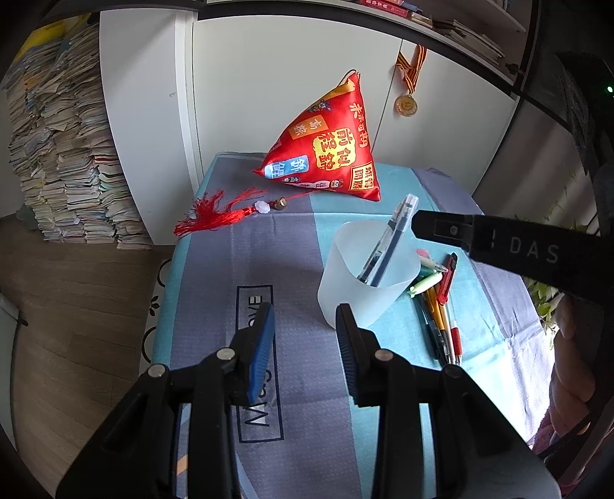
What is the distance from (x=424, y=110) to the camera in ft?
1.810

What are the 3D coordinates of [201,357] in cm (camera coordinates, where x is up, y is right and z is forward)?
(-10.2, -10.1, 19.1)

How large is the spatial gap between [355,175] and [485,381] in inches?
13.38

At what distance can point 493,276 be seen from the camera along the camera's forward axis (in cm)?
31.2

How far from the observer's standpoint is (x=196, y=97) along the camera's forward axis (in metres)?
0.471

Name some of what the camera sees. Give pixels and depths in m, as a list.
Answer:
- cup (361, 291): 0.169 m

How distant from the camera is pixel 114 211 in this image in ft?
2.307

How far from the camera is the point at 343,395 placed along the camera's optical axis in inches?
7.40

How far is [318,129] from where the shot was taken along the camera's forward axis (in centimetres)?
28.1

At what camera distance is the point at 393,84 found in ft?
1.620

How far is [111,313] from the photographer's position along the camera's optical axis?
648mm

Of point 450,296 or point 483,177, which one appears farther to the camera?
point 483,177

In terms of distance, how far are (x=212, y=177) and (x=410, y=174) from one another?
1.328ft

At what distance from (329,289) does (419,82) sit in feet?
2.128

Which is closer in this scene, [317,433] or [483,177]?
[317,433]

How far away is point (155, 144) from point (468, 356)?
2.590 ft

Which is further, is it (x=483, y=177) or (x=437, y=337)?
(x=483, y=177)

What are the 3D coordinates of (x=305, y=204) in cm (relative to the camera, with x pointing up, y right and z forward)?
(7.0, -0.5, 35.1)
